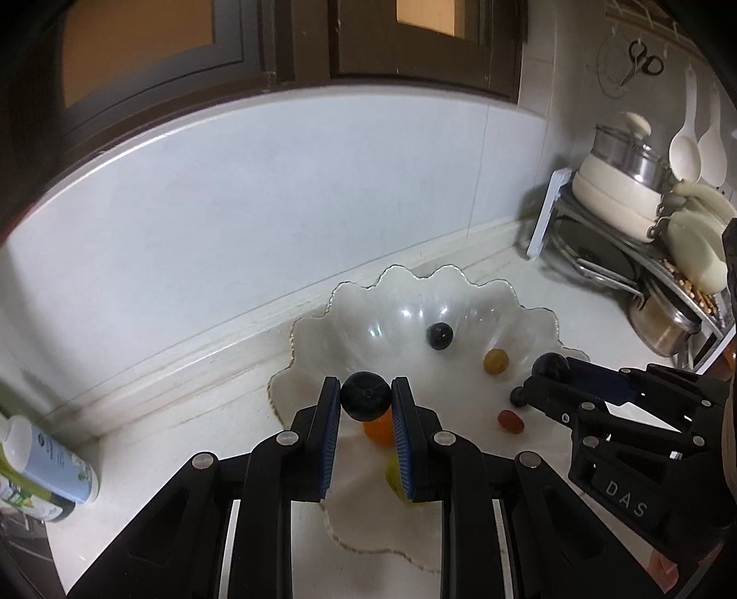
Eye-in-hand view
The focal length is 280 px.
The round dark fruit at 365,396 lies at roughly 11.6 cm from the camera.
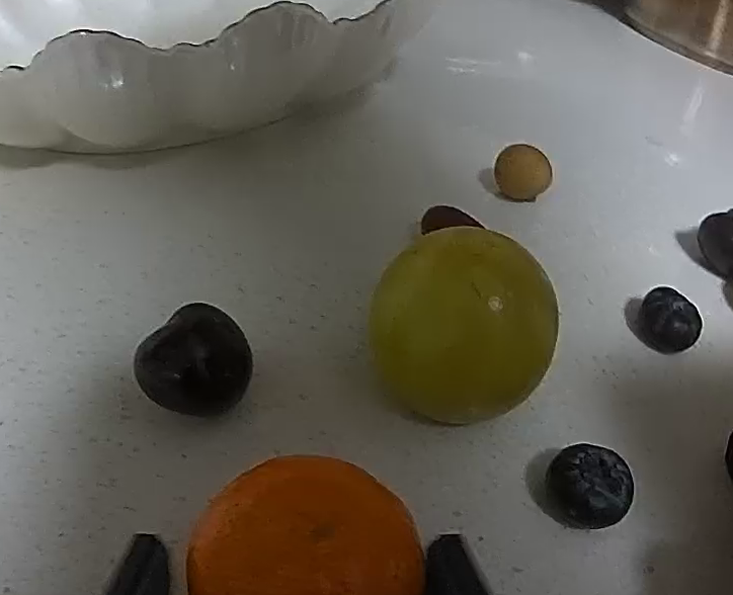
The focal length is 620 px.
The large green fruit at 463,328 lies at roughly 13.7 cm from the camera.
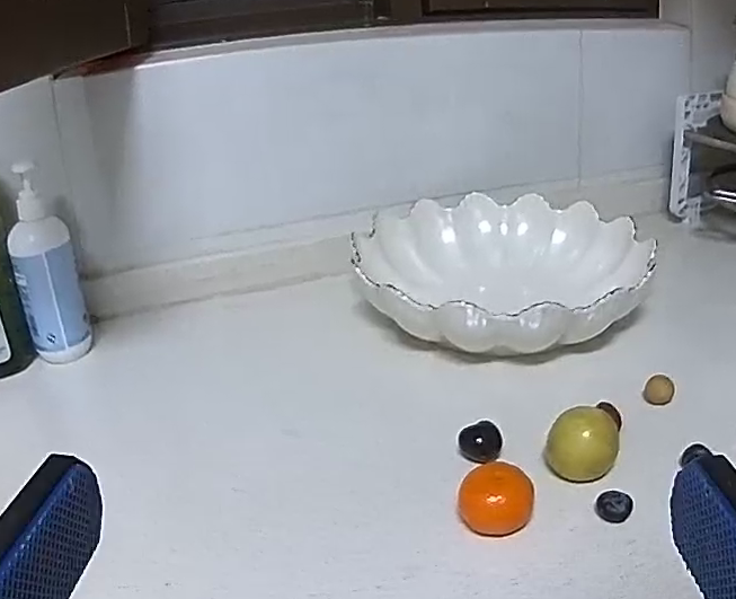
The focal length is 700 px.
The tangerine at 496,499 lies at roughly 38.2 cm from the camera.
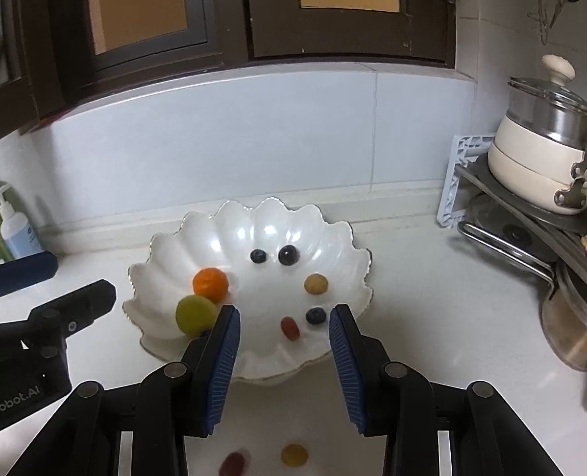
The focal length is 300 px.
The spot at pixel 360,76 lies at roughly 37.4 cm from the camera.
